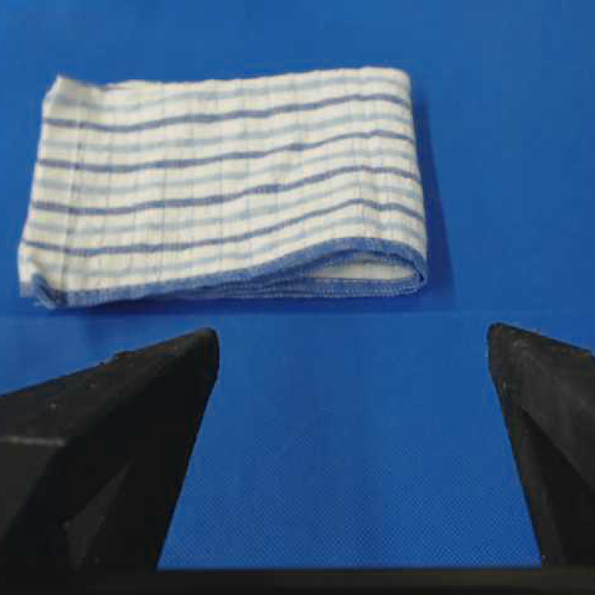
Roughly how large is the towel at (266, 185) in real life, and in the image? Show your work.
Actual size ≈ 17.6 cm
Edges: (30, 193), (421, 181)
Size in pixels = sqrt((421 - 30)^2 + (193 - 181)^2) = 391 px
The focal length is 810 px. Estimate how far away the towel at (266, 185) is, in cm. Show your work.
Distance from the camera = focal length * actual size / size in pixels = 810 * 17.6 / 391 = 36.5 cm
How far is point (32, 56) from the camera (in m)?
0.445
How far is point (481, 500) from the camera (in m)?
0.294
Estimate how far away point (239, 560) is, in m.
0.281
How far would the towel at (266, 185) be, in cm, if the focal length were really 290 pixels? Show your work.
Distance from the camera = focal length * actual size / size in pixels = 290 * 17.6 / 391 = 13.1 cm
